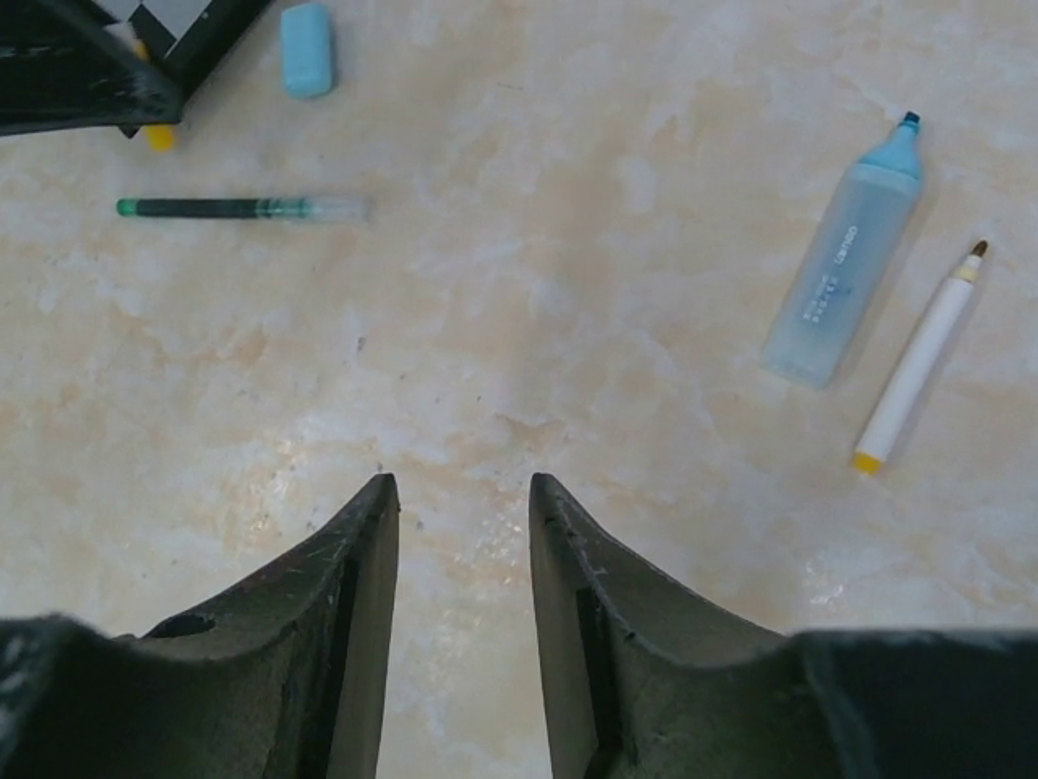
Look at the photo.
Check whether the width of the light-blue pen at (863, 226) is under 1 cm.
no
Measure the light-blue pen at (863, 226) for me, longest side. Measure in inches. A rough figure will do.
roughly 4 in
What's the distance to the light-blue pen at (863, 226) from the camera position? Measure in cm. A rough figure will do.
roughly 24 cm
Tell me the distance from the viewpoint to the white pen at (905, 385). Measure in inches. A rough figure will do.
roughly 9 in
